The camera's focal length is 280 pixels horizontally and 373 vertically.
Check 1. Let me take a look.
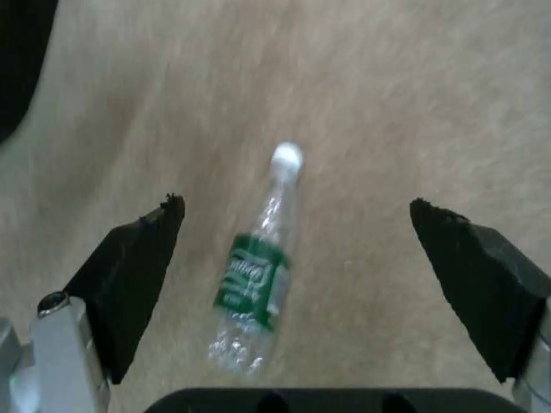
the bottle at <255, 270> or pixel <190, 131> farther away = Pixel <190, 131>.
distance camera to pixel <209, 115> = 35.3 centimeters.
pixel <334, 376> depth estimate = 27.2 centimeters.
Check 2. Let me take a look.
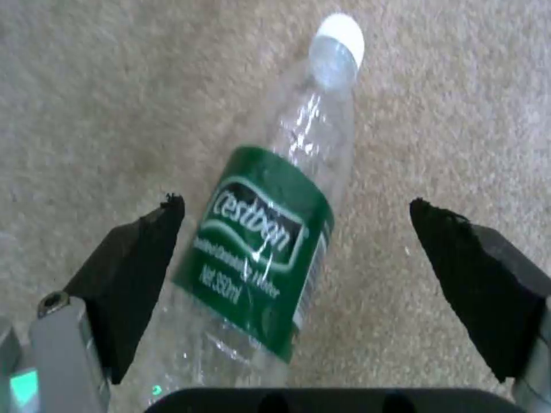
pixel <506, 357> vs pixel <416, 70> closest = Pixel <506, 357>.
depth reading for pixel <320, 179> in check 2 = 12.1 centimeters.
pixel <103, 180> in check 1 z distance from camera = 33.2 centimeters.
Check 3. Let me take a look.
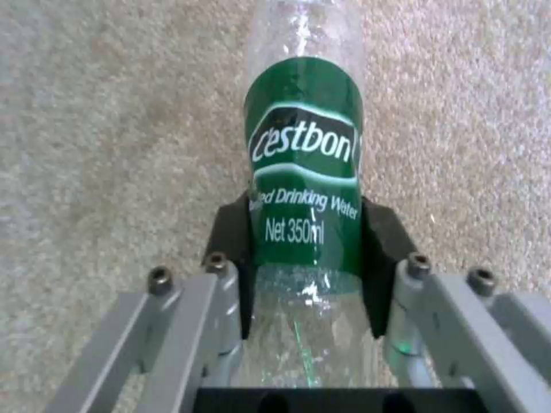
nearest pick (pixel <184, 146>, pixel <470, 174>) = Pixel <184, 146>.
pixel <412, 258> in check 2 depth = 17.8 centimeters.
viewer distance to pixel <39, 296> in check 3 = 13.0 centimeters.
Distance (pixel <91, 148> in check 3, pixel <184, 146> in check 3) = 4.7 centimeters.
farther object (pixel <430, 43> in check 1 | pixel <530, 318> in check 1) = Pixel <430, 43> in check 1.
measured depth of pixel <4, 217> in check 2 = 14.6 centimeters.
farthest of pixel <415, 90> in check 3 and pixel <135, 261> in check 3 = Pixel <415, 90> in check 3.
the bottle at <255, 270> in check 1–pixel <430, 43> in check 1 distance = 33.5 centimeters.
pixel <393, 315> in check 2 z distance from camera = 17.1 centimeters.
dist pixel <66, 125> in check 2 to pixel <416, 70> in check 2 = 22.9 centimeters.
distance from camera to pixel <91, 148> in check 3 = 14.5 centimeters.
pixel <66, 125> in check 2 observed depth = 15.8 centimeters.
